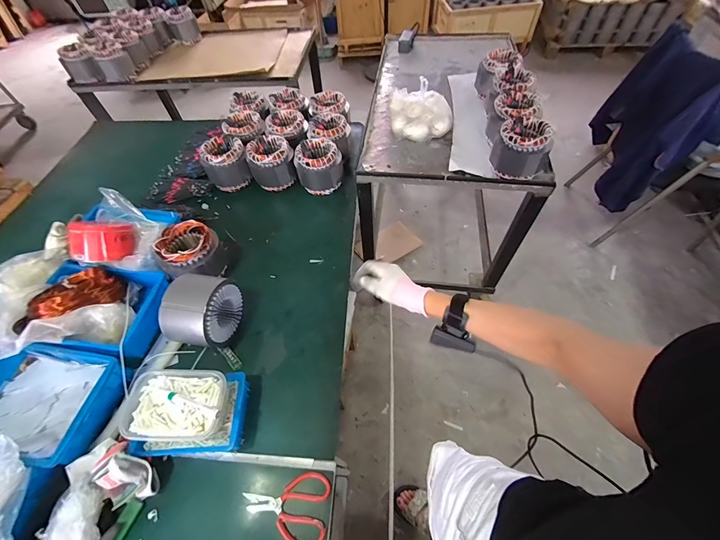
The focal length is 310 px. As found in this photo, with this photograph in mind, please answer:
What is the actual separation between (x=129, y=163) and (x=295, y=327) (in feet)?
3.015

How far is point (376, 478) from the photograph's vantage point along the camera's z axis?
115.9 centimetres

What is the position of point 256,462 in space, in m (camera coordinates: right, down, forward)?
(-0.202, 0.376, 0.599)

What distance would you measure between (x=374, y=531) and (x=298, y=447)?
673mm

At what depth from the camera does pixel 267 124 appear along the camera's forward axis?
1030 millimetres

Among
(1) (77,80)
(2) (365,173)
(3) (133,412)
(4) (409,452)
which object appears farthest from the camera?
(1) (77,80)

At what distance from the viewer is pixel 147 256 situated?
2.493 feet

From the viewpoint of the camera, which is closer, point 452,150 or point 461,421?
point 452,150

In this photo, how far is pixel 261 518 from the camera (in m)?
0.541

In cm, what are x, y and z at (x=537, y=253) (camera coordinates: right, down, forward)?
(94.4, -8.5, 164.0)

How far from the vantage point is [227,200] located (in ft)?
3.422

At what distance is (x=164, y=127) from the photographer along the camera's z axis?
48.97 inches

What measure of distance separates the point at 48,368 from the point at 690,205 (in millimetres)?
3061

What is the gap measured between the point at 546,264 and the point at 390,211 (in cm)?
91.0

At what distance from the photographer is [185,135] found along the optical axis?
1.165m

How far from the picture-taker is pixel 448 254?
1718 mm

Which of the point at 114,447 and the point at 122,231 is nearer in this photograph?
the point at 114,447

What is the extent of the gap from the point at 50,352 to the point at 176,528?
0.455m

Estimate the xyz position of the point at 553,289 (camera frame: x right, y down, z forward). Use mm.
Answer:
(1020, 105, 1623)

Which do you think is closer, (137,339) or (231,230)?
(137,339)

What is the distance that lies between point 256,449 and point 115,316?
1.474 ft

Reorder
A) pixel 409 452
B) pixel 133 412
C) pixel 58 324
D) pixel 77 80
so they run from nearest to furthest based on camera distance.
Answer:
1. pixel 133 412
2. pixel 58 324
3. pixel 409 452
4. pixel 77 80

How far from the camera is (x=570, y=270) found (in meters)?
1.618
